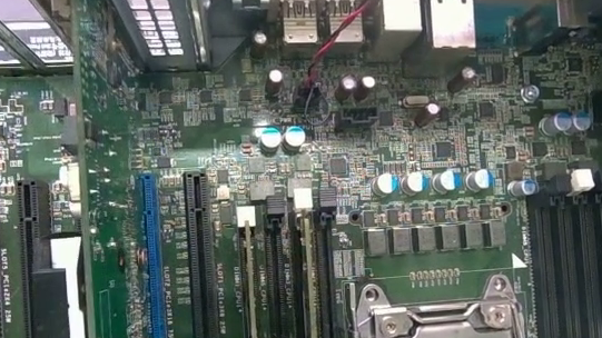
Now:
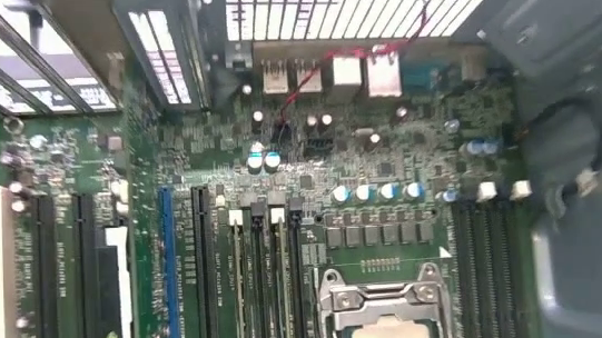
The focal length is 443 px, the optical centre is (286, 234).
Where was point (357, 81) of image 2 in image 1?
[416, 26]
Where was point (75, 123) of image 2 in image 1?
[22, 84]
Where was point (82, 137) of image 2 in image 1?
[33, 103]
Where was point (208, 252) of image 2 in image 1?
[207, 262]
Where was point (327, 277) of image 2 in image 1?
[366, 294]
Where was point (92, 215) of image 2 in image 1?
[48, 211]
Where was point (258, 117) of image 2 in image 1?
[276, 77]
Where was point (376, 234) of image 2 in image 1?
[432, 237]
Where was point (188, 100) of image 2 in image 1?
[179, 51]
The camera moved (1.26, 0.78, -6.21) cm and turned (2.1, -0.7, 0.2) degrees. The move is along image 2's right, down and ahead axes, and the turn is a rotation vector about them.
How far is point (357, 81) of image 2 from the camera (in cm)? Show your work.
Match in image 1: (416, 26)
Lens distortion: small
Corrected for the turn = (416, 26) rotated by (-2.1, 0.7, -0.2) degrees = (419, 44)
Shift in x = 419 − 357 = 62 px
Pixels from centre = 419 − 286 = 133 px
Depth = (focal length × move right − pixels from centre × move ahead) / shift = (443 × 1.26 − 133 × (-6.21)) / 62 = (558.18 − (-825.93)) / 62 = 1384.11 / 62 = 22.3 cm
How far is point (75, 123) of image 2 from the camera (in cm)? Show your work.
Match in image 1: (22, 84)
Lens distortion: small
Corrected for the turn = (22, 84) rotated by (-2.1, 0.7, -0.2) degrees = (32, 104)
Shift in x = 32 − 75 = -43 px
Pixels from centre = 32 − 286 = -254 px
Depth = (focal length × move right − pixels from centre × move ahead) / shift = (443 × 1.26 − (-254) × (-6.21)) / (-43) = (558.18 − 1577.34) / (-43) = -1019.16 / (-43) = 23.7 cm
